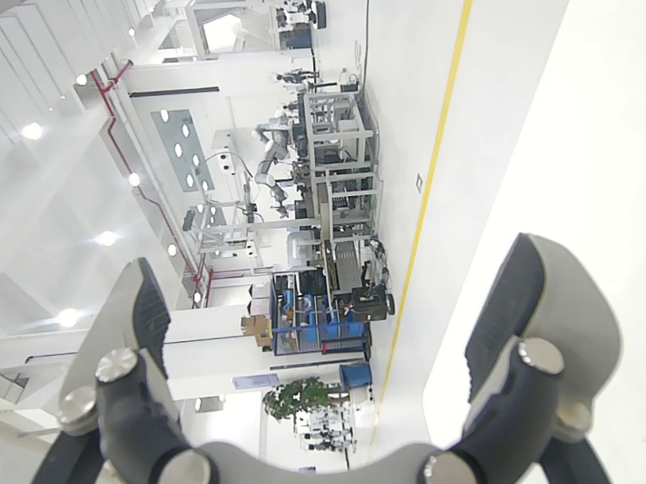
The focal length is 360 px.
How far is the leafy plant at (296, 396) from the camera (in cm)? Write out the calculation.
Actual size ≈ 113.6 cm
Edge pixels: (264, 408), (327, 386)
Apparent size = √((327 - 264)² + (408 - 386)²) = 67 px
Depth = focal length · actual size / apparent size = 360 · 113.6 / 67 = 610.4 cm
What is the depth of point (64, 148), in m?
4.304
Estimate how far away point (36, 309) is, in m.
4.680
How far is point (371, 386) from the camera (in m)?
5.822
